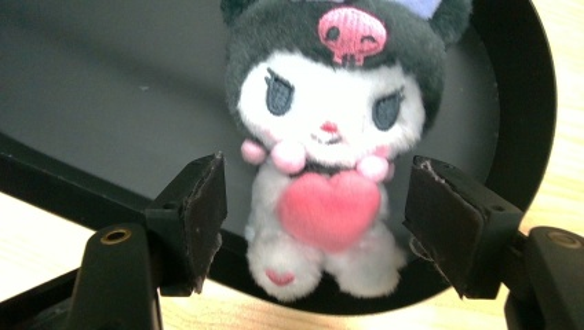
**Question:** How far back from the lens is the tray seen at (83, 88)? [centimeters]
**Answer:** 14.2 centimeters.

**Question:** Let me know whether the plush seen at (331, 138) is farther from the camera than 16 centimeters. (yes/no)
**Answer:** No.

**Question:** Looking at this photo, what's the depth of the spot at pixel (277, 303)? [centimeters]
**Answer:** 12.2 centimeters.

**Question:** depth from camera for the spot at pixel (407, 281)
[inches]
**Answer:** 4.9 inches.

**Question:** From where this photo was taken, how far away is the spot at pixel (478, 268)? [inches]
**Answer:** 2.7 inches.

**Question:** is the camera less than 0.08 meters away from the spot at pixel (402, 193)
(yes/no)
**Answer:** No.

